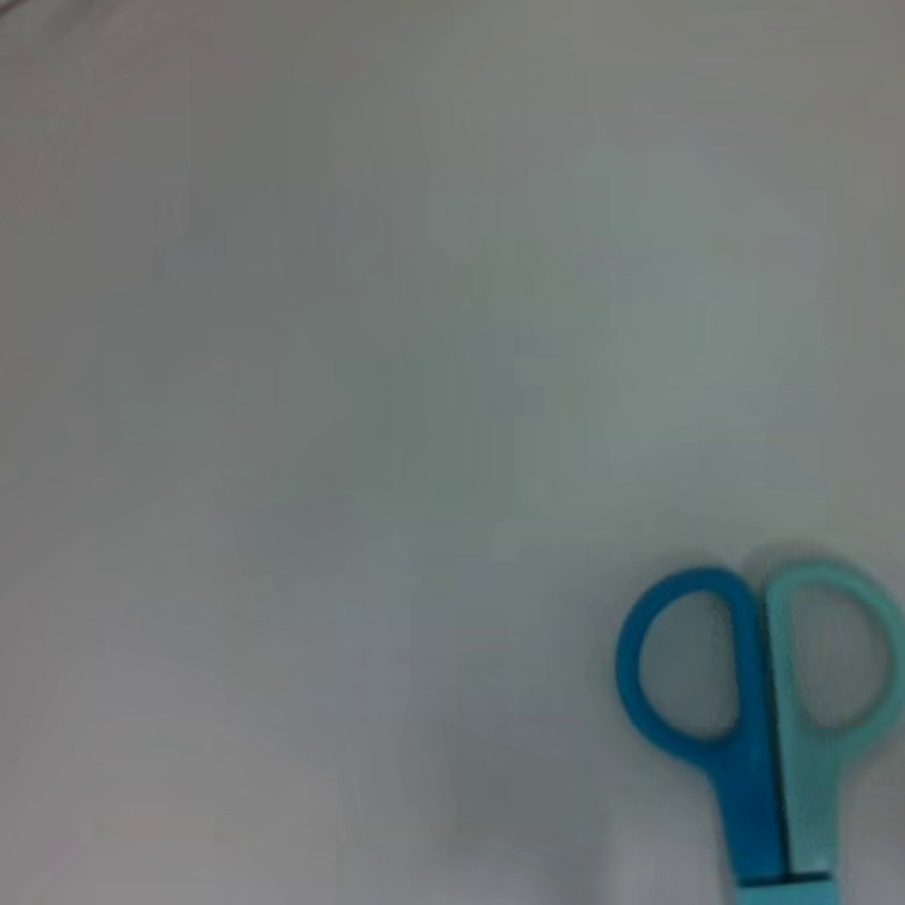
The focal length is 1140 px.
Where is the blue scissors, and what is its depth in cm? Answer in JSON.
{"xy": [775, 768], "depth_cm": 20.7}
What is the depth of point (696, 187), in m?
0.221
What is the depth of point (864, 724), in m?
0.208
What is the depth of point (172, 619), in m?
0.214
